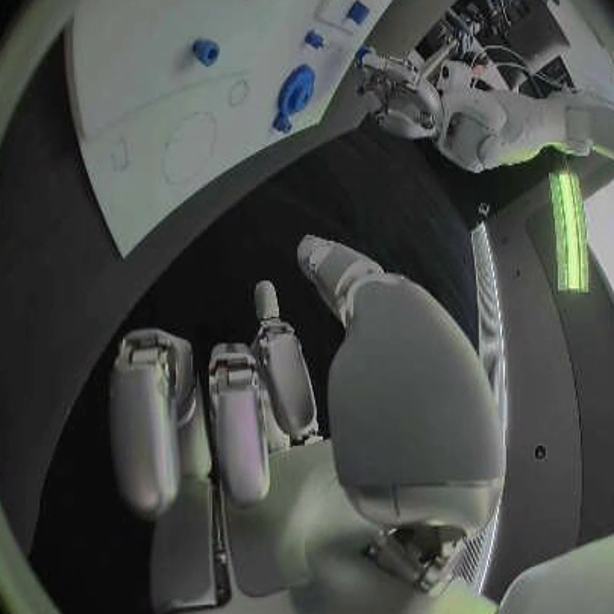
(1) Measure the point at (243, 175) to the point at (213, 172), straight line. Report lengths in cm. No need to be exact. Answer in JSON.
Solution: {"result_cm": 9}
(2) Work out how far the point at (214, 199) is from the camera's viewpoint. Report lengths in cm. No need to be exact. Answer in JSON.
Solution: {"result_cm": 26}
(3) Find the distance between the point at (158, 229) and the point at (216, 200). Report lengths in cm. No need to be exact. Answer in JSON.
Solution: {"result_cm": 10}
(4) From where this photo was taken, how far away is the point at (197, 146)? Report lengths in cm. No need to be exact. Answer in JSON.
Solution: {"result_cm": 16}
(5) how far away is the point at (216, 200) from the camera in this shot
Report lengths in cm. No need to be exact. Answer in JSON.
Solution: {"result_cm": 27}
(6) is the point at (213, 172) more distant from the lens than the point at (243, 175)
Answer in JSON.
Solution: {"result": false}
(7) Give me the depth of the point at (158, 229). Report lengths in cm. No need to be exact. Answer in JSON.
Solution: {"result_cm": 19}
(8) Depth to the point at (158, 219), please. Report lengths in cm. No need to be exact. Answer in JSON.
Solution: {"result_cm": 17}
